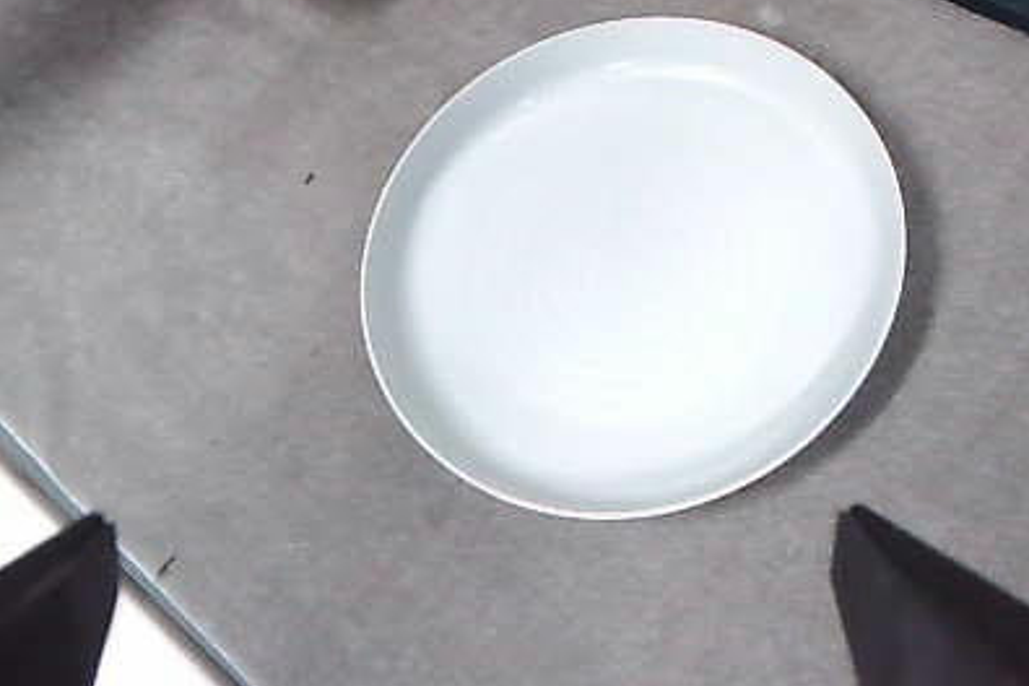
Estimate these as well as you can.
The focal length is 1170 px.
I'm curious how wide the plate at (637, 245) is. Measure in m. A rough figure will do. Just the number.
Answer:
0.18
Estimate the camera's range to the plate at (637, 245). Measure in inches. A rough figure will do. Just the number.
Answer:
16
